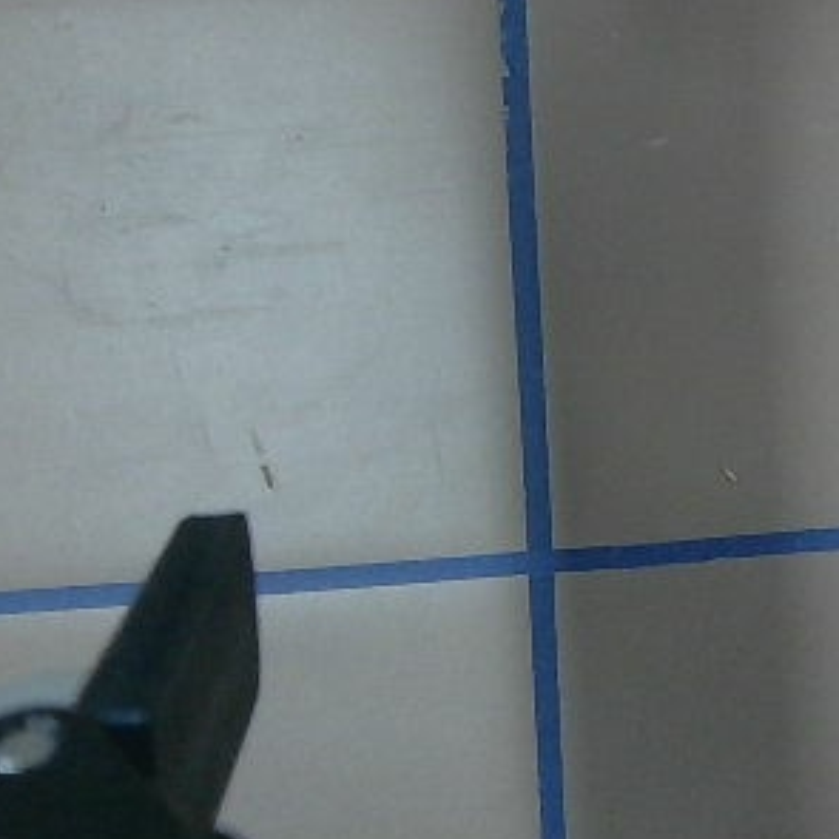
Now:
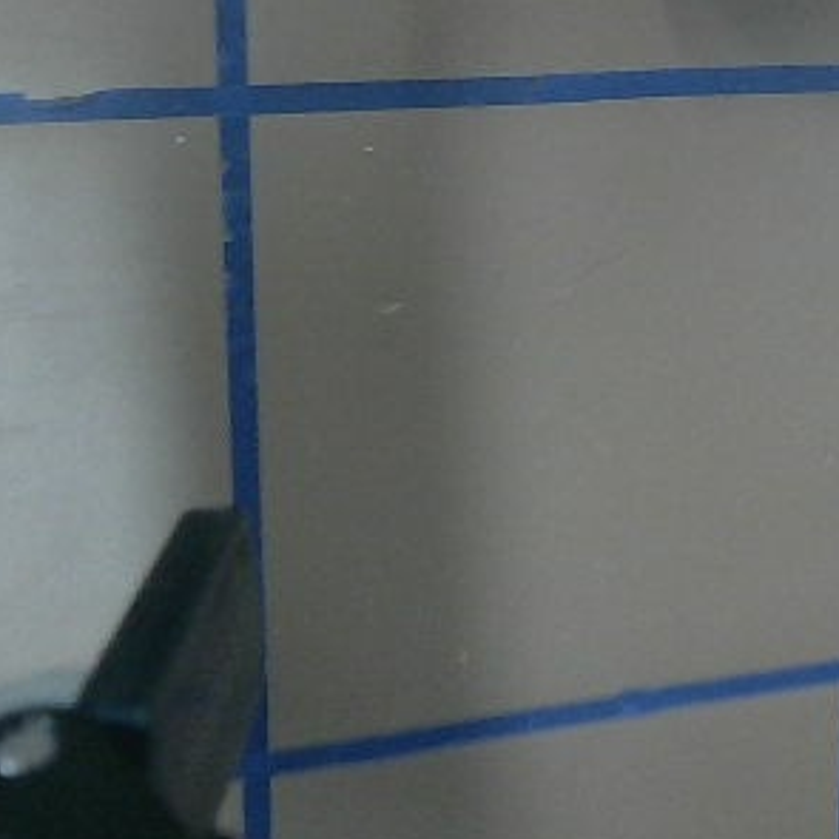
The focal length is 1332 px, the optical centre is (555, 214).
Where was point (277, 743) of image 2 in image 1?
[560, 545]
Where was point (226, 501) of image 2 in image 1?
[509, 317]
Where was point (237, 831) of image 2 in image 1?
[517, 625]
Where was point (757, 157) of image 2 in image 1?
out of view
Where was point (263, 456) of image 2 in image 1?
[539, 278]
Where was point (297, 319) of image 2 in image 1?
[569, 151]
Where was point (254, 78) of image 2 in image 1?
out of view
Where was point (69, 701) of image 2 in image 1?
on the gripper
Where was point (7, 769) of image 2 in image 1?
on the gripper
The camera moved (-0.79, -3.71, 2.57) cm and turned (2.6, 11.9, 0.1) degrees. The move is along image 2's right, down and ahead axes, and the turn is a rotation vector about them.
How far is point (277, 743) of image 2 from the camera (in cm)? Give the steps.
Same point in image 1: (560, 545)
Lens distortion: small
Without the rotation = (560, 545) rotated by (-2.6, -11.9, -0.1) degrees = (278, 618)
Disparity in y = 618 - 743 = -125 px
Pixels from centre = 618 - 214 = 404 px
Depth = (focal length * move down - pixels from centre * move ahead) / disparity = (1332 * (-3.71) - 404 * 2.57) / (-125) = (-4941.72 - 1038.28) / (-125) = -5980 / (-125) = 47.8 cm
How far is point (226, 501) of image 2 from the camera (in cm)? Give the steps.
Same point in image 1: (509, 317)
Lens distortion: small
Without the rotation = (509, 317) rotated by (-2.6, -11.9, -0.1) degrees = (225, 383)
Disparity in y = 383 - 501 = -118 px
Pixels from centre = 383 - 214 = 169 px
Depth = (focal length * move down - pixels from centre * move ahead) / disparity = (1332 * (-3.71) - 169 * 2.57) / (-118) = (-4941.72 - 434.33) / (-118) = -5376.05 / (-118) = 45.6 cm
